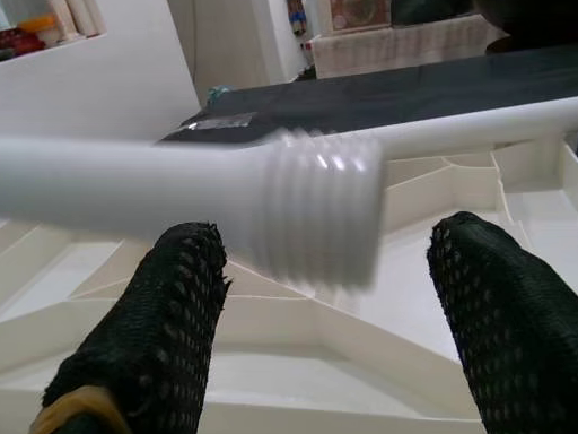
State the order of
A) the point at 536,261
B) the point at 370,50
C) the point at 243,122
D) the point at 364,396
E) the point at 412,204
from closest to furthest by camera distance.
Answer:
the point at 536,261, the point at 364,396, the point at 412,204, the point at 243,122, the point at 370,50

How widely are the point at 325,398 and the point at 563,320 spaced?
15.4cm

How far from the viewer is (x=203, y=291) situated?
86 mm

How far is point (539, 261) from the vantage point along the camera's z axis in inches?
2.86

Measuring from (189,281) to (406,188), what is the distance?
26.5cm

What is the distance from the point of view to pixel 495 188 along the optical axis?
0.31 meters

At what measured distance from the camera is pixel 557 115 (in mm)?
325

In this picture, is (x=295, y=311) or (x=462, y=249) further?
(x=295, y=311)

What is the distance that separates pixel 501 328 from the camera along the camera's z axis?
0.224 feet

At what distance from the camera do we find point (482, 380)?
0.248ft

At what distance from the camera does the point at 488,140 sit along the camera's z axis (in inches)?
13.32

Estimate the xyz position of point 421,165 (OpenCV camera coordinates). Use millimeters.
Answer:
(102, -39, 353)

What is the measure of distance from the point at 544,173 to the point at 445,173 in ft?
0.23

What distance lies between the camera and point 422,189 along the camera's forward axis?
322 millimetres

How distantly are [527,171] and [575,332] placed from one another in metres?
0.30

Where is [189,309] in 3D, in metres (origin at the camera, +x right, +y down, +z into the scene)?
(-0.016, 0.015, 0.074)

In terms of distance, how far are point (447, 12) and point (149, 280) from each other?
1.09 m

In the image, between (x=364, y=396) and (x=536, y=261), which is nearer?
(x=536, y=261)

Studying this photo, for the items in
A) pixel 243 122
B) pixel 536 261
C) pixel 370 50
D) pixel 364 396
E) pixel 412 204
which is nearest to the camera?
pixel 536 261

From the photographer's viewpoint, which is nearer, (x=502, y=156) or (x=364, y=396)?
(x=364, y=396)

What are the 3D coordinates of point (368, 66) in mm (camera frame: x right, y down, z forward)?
(186, -352, 1076)

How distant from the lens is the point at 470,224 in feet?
0.29
